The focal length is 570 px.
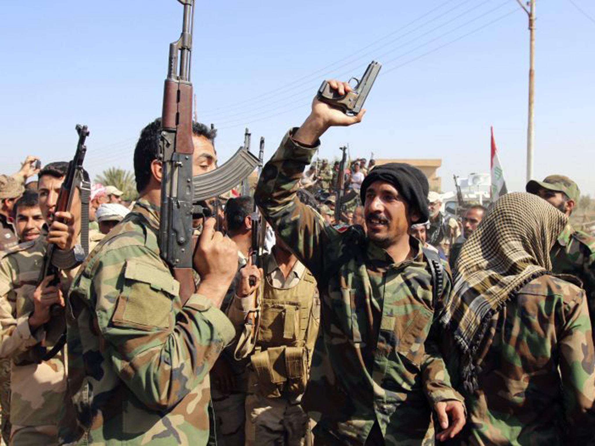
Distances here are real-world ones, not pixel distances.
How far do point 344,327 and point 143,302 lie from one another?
1197mm

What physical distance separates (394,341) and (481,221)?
0.78 metres

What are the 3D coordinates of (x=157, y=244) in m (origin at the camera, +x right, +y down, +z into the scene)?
(-0.57, 0.09, 2.33)

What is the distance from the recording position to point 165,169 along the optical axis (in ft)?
7.74

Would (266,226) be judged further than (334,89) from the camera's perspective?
Yes

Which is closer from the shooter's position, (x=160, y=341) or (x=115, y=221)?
(x=160, y=341)

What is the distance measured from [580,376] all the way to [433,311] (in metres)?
0.74

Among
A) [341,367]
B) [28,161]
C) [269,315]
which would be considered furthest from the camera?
[28,161]

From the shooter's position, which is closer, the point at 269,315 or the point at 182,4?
the point at 182,4

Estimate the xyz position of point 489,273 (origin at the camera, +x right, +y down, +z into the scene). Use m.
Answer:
(0.90, 0.24, 2.68)

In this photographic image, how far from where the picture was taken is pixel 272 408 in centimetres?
404

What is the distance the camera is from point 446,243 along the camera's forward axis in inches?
420

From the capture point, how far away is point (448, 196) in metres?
21.8

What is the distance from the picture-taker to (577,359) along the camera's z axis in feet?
7.97

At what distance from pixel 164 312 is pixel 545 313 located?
161 centimetres

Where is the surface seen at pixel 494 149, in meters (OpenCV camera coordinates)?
(3.68, -1.38, 10.69)

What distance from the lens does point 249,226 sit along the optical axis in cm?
489

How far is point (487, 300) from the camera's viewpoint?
102 inches

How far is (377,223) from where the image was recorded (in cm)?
300

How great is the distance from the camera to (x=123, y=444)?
2150 mm

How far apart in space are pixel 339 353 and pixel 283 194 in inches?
34.0

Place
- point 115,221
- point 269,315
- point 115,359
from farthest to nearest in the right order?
1. point 115,221
2. point 269,315
3. point 115,359

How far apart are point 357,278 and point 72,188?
1.63 metres
